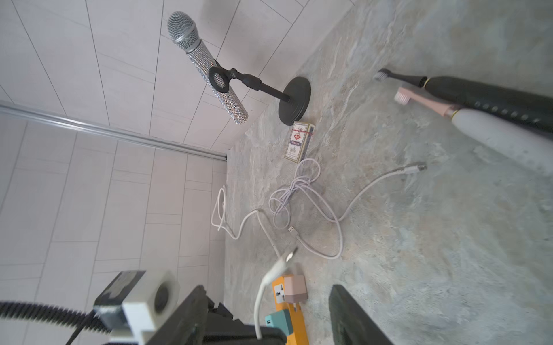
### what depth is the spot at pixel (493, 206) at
20.3cm

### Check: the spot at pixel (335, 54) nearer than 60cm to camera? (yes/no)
Yes

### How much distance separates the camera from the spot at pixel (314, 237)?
40.6cm

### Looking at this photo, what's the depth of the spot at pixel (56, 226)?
62.5cm

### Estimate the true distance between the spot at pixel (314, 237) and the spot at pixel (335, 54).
37.0cm

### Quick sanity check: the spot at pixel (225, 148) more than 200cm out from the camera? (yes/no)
No

